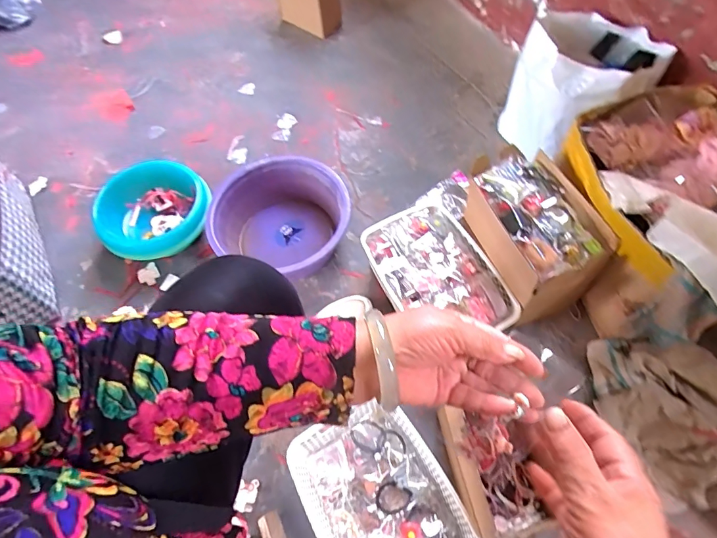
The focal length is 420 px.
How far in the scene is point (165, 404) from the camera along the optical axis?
0.286 metres

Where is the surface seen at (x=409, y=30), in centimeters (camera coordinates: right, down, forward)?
(13.9, -65.9, 116.8)

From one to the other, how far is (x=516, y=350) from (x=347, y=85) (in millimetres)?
1005

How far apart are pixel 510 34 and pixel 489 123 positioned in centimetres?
30.8

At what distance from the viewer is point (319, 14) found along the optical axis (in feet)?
4.064

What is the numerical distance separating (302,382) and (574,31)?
98.8 cm

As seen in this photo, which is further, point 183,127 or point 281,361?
point 183,127

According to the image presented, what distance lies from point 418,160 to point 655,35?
0.536 metres

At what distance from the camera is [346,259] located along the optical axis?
3.070ft

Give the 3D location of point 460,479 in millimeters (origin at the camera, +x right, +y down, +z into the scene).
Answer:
(162, 335, 677)

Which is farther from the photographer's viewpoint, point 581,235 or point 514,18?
point 514,18

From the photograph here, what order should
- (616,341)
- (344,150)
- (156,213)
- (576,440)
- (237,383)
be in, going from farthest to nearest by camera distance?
1. (344,150)
2. (156,213)
3. (616,341)
4. (237,383)
5. (576,440)

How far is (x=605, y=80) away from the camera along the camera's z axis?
809 millimetres

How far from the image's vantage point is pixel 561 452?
0.256 metres

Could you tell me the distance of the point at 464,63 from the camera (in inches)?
48.47

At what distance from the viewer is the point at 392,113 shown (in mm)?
1118

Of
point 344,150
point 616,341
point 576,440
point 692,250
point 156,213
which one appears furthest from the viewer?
point 344,150

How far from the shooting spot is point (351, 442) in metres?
0.708

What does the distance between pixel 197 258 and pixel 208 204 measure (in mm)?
141

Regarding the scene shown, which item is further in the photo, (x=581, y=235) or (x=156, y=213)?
(x=156, y=213)

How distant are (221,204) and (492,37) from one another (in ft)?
3.246

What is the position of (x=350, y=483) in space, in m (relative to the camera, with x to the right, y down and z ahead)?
(-0.013, 0.350, 0.694)

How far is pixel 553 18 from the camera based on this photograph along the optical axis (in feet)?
2.980
